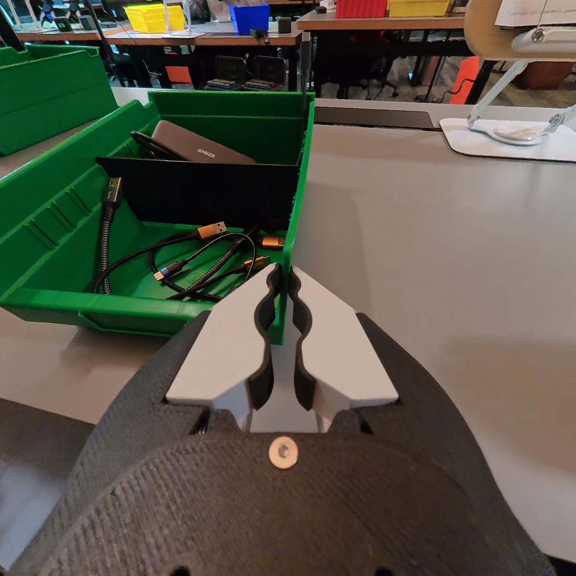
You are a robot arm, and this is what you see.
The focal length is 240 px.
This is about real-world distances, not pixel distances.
Between the spot at pixel (551,2) and the spot at pixel (47,263), what's the distance? No need to be exact. Spell it out. Twenty-three inches
Between the spot at pixel (551,74) and the spot at pixel (560,302), what's the distance? No need to be exact. Spell it out. One hundred eighty-four inches
Between the spot at pixel (464,257) and the spot at pixel (84,563), what's the distance? No need to be exact. Spell it out. Thirteen inches
Does the camera see the spot at pixel (551,74) at a greater distance than the spot at pixel (551,2)? Yes or no? Yes
